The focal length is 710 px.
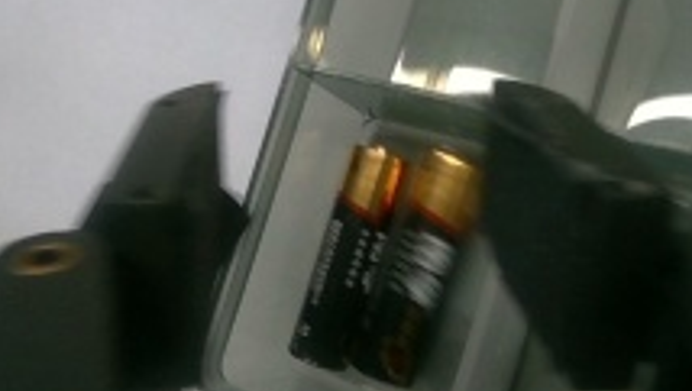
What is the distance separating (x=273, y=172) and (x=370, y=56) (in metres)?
0.05

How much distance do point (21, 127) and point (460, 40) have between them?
14.7cm

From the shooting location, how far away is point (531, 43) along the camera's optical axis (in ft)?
0.51

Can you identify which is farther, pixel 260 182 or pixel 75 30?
pixel 75 30

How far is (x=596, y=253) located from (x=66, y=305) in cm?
5.4

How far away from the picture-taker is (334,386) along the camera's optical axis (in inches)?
6.47

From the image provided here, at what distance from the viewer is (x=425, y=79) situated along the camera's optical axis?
0.544ft

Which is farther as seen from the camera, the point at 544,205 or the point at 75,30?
the point at 75,30

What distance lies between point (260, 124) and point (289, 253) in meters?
0.04

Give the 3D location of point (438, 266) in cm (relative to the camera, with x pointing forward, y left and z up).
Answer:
(15.3, -1.9, -1.5)

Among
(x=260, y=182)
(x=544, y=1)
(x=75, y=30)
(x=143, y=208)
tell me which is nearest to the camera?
(x=143, y=208)

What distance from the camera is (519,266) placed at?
9.0 centimetres

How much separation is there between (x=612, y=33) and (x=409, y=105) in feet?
0.16

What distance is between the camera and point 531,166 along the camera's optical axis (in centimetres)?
8.6

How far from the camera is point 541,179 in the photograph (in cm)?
8.4

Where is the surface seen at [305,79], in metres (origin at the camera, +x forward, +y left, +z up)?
(0.136, 0.008, 0.023)

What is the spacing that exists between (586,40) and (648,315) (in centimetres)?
6.5

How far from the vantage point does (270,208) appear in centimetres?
13.6

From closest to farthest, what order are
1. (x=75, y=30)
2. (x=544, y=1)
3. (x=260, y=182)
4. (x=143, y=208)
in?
(x=143, y=208), (x=260, y=182), (x=544, y=1), (x=75, y=30)

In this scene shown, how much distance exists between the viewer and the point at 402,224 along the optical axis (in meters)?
0.15

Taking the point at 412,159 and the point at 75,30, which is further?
the point at 75,30

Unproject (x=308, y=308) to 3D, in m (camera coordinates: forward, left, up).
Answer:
(0.156, 0.008, -0.025)

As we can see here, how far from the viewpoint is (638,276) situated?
78 millimetres
